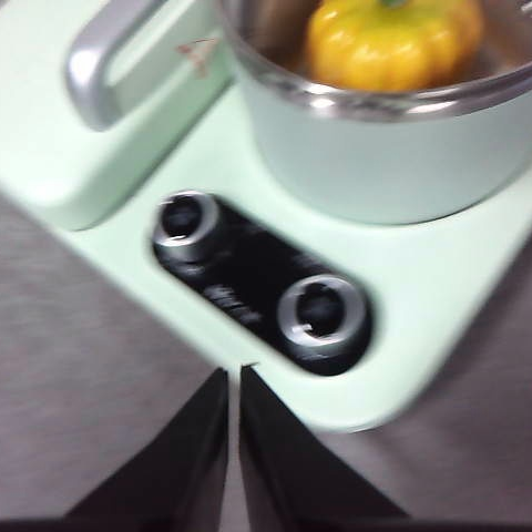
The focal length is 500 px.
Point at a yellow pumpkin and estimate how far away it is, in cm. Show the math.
Location: (367, 44)
Opposite edges: (306, 45), (479, 45)
Size in the image = 479 − 306 = 173 px
Actual size ≈ 8.3 cm
Depth = focal length × actual size / size in the image = 500 × 8.3 / 173 = 24.0 cm
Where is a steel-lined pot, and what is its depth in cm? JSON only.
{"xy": [374, 157], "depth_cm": 20.1}
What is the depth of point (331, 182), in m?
0.23
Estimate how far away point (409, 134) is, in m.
0.19
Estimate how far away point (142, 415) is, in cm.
29.3
